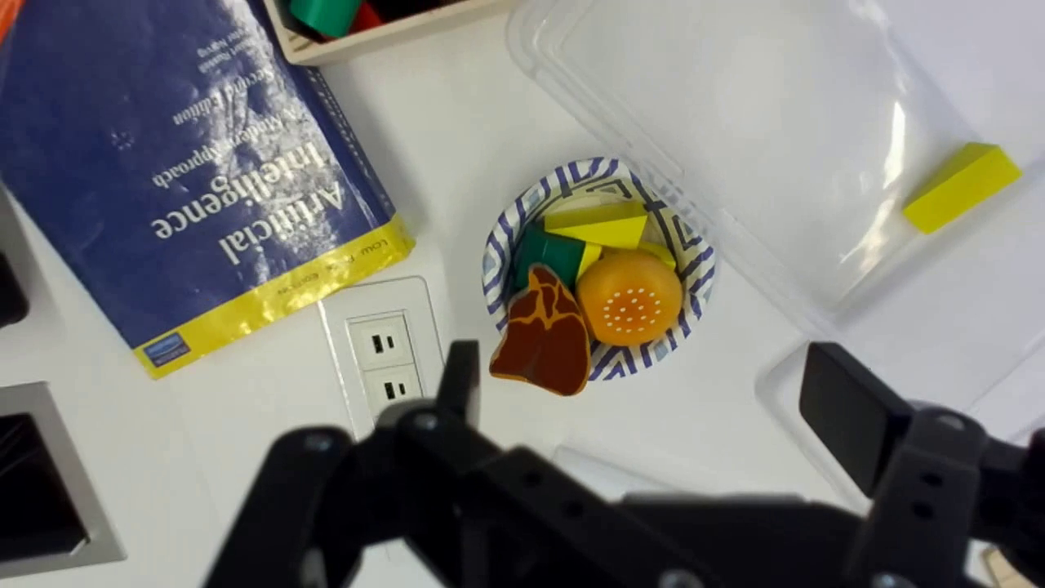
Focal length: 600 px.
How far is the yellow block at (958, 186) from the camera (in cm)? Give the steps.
Actual span ≈ 3.4 cm
Endpoints: (944, 165), (972, 207)
Span in pixels = √((972 - 944)² + (207 - 165)²) = 50 px
Depth = focal length × actual span / span in pixels = 600 × 3.4 / 50 = 40.8 cm
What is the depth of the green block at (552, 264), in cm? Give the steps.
Actual span ≈ 4.3 cm
Endpoints: (513, 254), (578, 271)
Span in pixels = √((578 - 513)² + (271 - 254)²) = 67 px
Depth = focal length × actual span / span in pixels = 600 × 4.3 / 67 = 38.5 cm
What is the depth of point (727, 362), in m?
0.450
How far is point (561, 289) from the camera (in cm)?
37.8
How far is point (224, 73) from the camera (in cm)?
32.3
